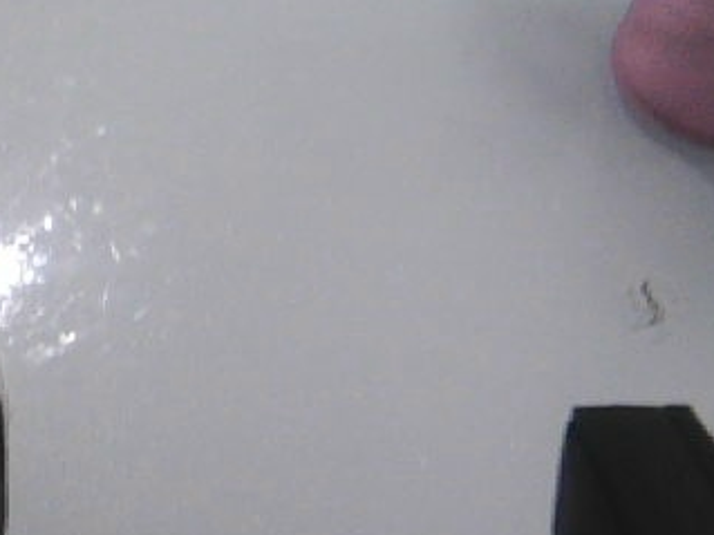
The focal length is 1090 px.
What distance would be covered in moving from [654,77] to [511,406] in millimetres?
135

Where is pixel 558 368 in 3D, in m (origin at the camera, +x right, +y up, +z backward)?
(0.067, -0.033, -0.372)

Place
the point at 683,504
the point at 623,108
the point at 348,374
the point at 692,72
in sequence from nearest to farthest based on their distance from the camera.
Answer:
the point at 683,504 < the point at 348,374 < the point at 692,72 < the point at 623,108

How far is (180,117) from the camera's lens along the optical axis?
0.414 metres

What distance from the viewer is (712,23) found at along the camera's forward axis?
1.207 ft

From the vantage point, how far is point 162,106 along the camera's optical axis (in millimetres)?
415

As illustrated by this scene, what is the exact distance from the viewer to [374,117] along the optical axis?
0.418 m

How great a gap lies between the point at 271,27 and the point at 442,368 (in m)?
0.159

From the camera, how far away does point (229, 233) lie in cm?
39.0

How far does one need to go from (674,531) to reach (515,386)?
0.279 metres

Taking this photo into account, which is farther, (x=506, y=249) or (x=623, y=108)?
(x=623, y=108)

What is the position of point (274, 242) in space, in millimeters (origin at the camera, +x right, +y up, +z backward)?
(-30, 9, -389)

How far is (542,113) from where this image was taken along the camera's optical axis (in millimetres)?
422

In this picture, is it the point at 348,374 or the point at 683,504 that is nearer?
the point at 683,504

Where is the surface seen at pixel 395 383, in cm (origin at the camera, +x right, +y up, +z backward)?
(1.2, -3.8, -36.6)

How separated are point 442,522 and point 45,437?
0.421 feet

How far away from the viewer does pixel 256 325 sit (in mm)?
374

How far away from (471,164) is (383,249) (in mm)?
49

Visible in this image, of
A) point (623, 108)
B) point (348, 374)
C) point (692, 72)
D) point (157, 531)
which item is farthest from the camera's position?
point (623, 108)

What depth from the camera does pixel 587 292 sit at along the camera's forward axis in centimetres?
38.6

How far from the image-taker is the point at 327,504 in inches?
13.62

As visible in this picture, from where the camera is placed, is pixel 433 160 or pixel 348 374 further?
pixel 433 160

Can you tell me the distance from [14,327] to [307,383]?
10.2 centimetres
